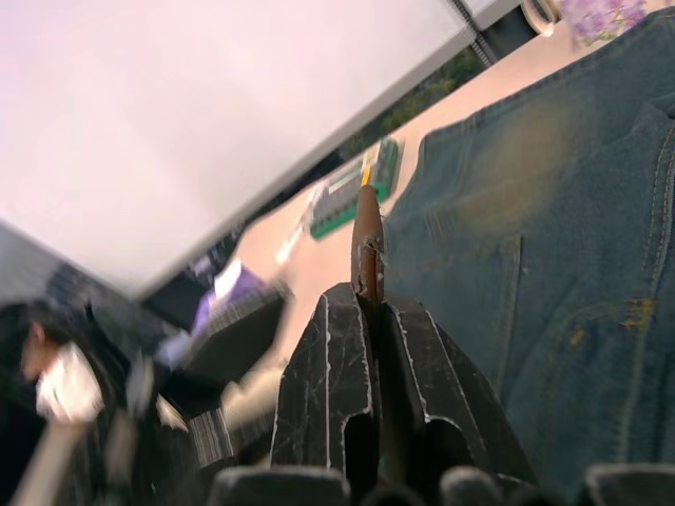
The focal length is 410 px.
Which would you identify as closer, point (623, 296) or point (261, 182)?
point (623, 296)

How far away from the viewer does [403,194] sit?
0.479 metres

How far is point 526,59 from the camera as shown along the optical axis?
463mm

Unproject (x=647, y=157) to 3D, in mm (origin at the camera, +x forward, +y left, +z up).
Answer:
(257, -193, 63)

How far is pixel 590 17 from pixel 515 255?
0.782ft

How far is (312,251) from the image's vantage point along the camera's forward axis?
1.940 ft

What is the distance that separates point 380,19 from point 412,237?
457 millimetres

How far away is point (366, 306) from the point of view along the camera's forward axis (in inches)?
3.30

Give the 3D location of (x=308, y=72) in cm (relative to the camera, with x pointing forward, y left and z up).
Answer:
(77.6, 5.8, 34.9)

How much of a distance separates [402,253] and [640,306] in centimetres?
21.7

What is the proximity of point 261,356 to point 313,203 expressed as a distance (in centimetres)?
52.4

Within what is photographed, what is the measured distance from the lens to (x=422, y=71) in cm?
71.8

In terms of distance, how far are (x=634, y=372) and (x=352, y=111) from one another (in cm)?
70.8

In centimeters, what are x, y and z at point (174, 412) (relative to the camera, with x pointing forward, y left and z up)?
(17.2, 6.8, -6.4)

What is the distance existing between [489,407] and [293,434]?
0.029m

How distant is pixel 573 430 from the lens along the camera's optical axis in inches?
8.10

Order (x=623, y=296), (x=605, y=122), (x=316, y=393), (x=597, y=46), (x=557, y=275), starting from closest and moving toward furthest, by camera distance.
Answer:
(x=316, y=393) < (x=623, y=296) < (x=557, y=275) < (x=605, y=122) < (x=597, y=46)

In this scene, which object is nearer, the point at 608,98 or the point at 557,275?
the point at 557,275

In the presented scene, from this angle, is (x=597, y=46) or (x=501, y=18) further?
(x=501, y=18)

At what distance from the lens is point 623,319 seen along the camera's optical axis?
0.218 meters

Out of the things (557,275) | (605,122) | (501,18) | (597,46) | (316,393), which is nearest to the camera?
(316,393)

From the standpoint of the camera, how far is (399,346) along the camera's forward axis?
0.232ft

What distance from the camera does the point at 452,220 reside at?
0.382 m
